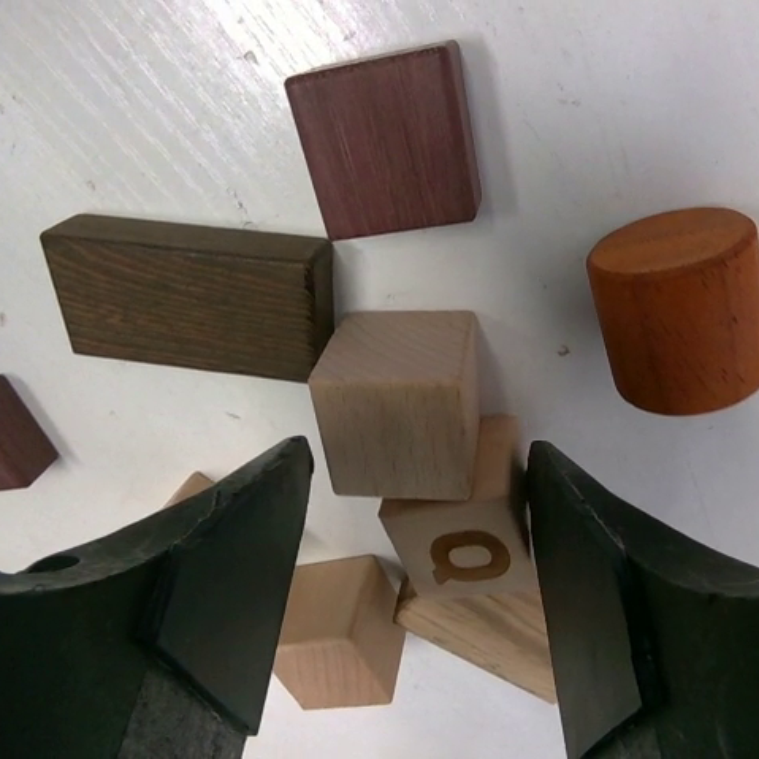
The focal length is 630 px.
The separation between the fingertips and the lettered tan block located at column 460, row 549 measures 2.5 centimeters.
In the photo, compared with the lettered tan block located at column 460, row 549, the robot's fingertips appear higher.
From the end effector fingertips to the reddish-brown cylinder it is 7.4 centimeters.
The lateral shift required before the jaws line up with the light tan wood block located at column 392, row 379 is 0.3 centimeters to the left.
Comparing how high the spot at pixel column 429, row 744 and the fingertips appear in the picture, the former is lower.
